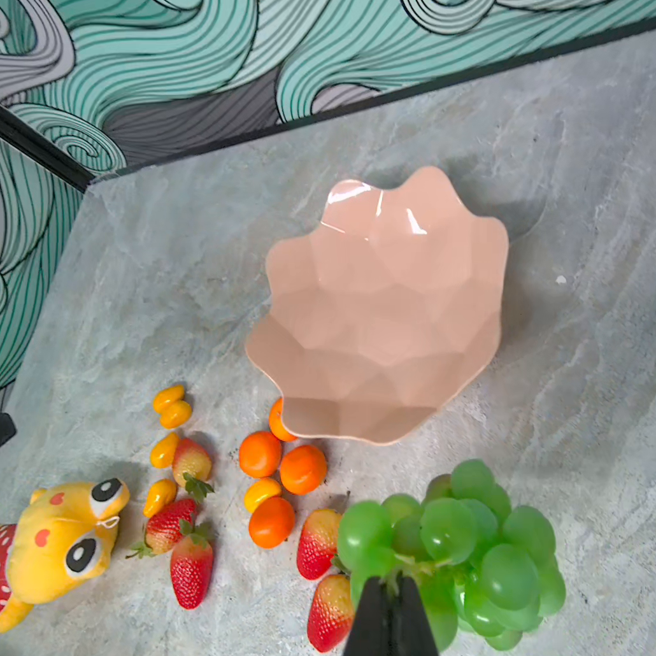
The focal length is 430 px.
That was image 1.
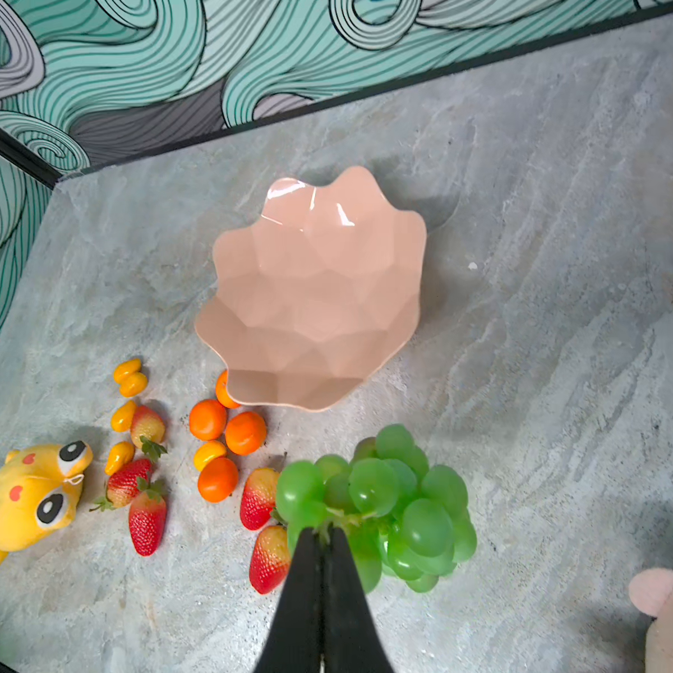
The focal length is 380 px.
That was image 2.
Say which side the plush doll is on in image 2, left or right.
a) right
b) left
b

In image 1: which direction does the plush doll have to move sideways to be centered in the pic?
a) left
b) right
b

